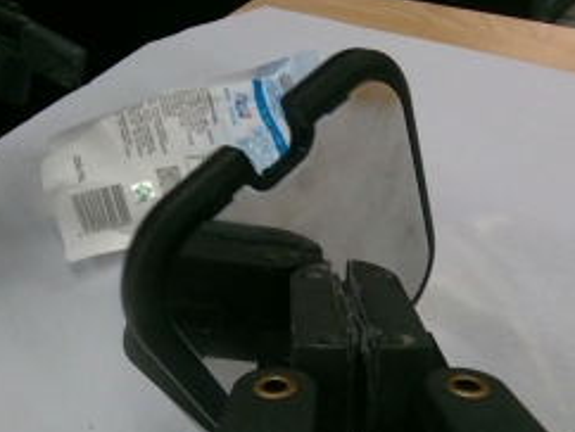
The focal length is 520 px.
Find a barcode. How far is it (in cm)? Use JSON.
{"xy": [100, 207], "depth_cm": 32.3}
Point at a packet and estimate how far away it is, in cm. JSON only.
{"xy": [122, 157], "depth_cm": 33.1}
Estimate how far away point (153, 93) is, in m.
0.458
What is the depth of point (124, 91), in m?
0.476
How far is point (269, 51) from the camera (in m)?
0.460
